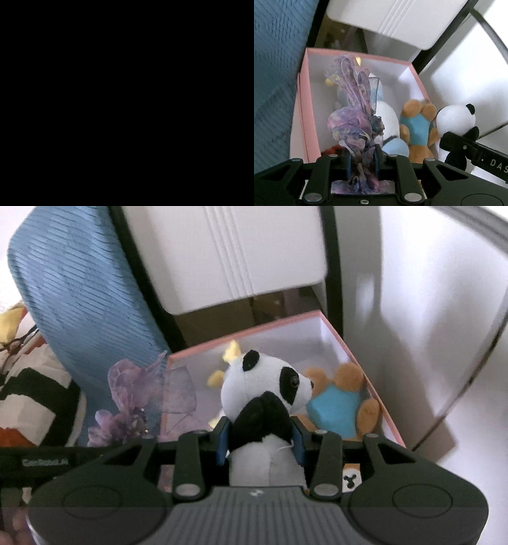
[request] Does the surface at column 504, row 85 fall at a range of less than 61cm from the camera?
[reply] yes
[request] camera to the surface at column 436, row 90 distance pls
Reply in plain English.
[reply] Maybe 57.1cm.
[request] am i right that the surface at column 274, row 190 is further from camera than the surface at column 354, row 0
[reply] no
